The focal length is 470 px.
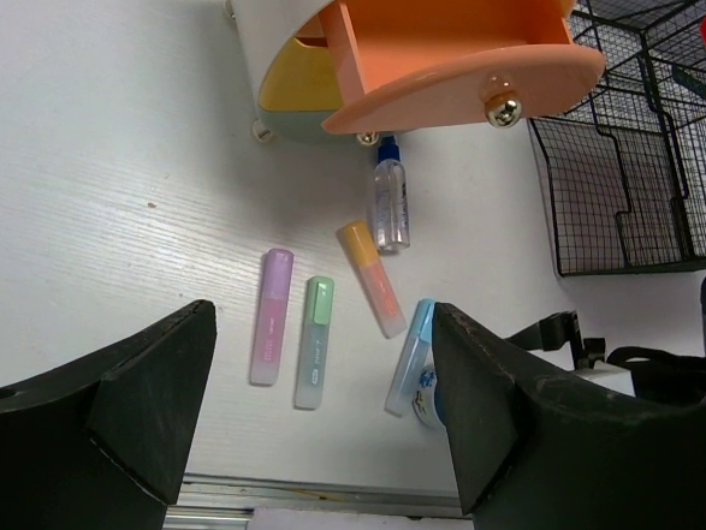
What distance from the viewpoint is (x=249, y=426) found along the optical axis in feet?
1.30

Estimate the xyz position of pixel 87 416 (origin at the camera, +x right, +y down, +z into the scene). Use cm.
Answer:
(-4.3, 2.4, 7.4)

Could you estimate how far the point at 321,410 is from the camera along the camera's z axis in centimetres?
42.7

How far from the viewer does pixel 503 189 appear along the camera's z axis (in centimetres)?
57.5

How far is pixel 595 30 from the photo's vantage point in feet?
2.29

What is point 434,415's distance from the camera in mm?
442

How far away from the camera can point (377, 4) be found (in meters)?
0.30

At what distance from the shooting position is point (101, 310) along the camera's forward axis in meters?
0.36

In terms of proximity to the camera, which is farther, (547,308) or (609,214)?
(609,214)

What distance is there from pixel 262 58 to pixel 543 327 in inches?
10.17

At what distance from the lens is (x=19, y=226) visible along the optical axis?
0.35 m

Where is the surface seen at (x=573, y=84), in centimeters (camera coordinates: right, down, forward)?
(14.1, -11.6, 30.4)

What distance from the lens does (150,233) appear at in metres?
0.39

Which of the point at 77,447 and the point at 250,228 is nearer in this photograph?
the point at 77,447

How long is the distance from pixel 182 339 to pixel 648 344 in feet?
2.27

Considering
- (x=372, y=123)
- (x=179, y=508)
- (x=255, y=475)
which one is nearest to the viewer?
(x=372, y=123)

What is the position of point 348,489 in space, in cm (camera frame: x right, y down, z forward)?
(-0.5, 20.2, 42.5)

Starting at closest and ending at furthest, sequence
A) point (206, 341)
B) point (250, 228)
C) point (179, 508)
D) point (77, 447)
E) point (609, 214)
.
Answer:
point (77, 447)
point (206, 341)
point (179, 508)
point (250, 228)
point (609, 214)

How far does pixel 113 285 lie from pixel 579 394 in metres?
0.37

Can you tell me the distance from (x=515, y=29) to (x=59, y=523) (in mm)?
402

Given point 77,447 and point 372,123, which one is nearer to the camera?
point 77,447

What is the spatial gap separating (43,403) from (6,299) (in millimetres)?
342

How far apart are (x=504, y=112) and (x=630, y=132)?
53.6 centimetres
